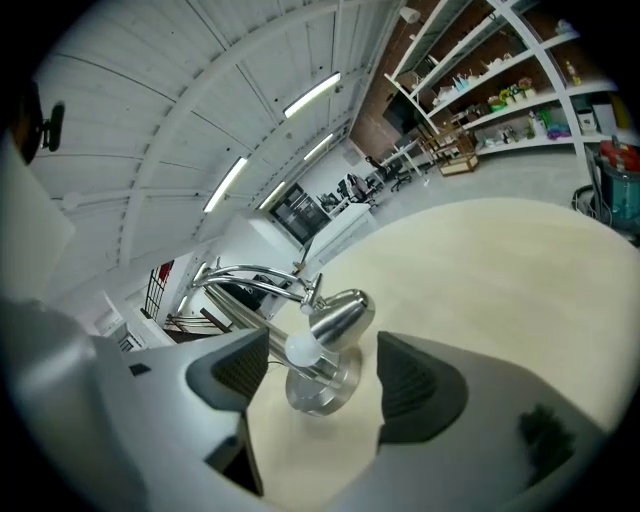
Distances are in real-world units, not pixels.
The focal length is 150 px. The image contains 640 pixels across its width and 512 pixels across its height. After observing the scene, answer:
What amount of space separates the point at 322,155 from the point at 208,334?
24.002ft

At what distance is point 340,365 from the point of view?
0.184 meters

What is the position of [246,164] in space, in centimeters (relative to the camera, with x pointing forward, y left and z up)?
(271.4, 163.0, 199.7)

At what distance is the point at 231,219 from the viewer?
3.980 metres

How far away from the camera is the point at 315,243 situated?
136.0 cm

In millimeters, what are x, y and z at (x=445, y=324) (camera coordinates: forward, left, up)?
(149, -153, -83)

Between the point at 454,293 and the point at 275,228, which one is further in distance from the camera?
the point at 275,228

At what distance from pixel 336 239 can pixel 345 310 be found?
3.033 ft

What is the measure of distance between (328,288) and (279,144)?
403.3cm

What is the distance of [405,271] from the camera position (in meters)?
0.281

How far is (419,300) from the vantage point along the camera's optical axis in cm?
20.7

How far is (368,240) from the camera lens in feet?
1.820

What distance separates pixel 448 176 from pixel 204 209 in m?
4.281

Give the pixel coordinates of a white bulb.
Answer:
(299,350)

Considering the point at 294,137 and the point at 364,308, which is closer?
the point at 364,308

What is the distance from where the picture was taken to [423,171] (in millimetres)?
2997

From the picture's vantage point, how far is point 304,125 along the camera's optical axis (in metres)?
3.085
